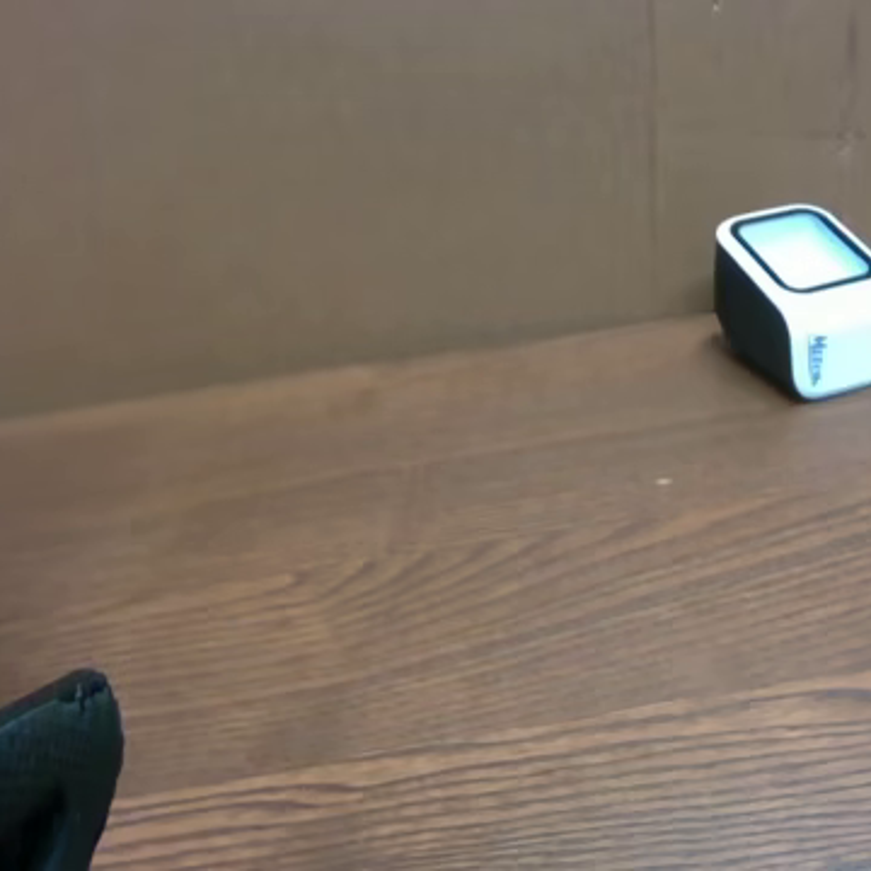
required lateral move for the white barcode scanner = right
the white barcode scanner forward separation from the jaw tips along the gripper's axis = 37.9 centimetres
